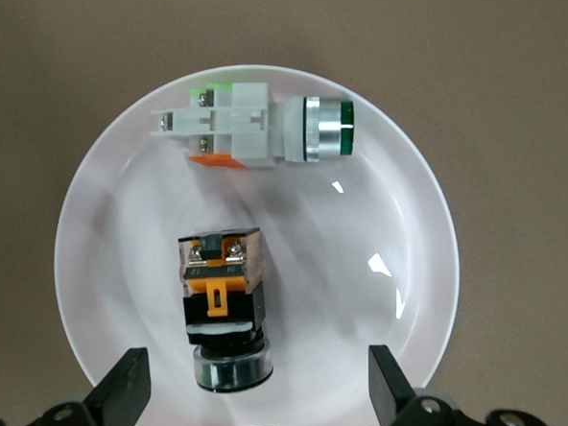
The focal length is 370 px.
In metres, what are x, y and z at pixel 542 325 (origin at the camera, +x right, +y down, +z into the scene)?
(0.119, 0.052, 0.168)

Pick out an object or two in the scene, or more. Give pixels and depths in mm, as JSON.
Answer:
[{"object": "orange switch", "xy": [221, 301], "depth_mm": 150}]

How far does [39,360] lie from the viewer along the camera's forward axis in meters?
0.196

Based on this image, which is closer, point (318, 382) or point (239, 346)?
point (239, 346)

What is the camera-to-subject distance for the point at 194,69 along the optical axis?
0.184 meters

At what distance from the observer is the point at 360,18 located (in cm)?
17.4

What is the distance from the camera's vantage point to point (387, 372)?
123 mm

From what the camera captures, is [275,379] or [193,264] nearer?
[193,264]

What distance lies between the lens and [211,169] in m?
0.182

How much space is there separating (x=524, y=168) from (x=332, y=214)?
0.089 m

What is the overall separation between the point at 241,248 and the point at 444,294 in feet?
0.292

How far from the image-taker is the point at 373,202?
0.560 ft

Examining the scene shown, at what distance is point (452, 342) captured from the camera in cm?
17.3

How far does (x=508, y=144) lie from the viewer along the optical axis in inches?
6.62

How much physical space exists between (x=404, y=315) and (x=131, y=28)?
7.60 inches

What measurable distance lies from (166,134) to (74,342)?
0.360 feet

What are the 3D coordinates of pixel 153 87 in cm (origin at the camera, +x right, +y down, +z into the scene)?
(-6.5, -6.3, 18.6)
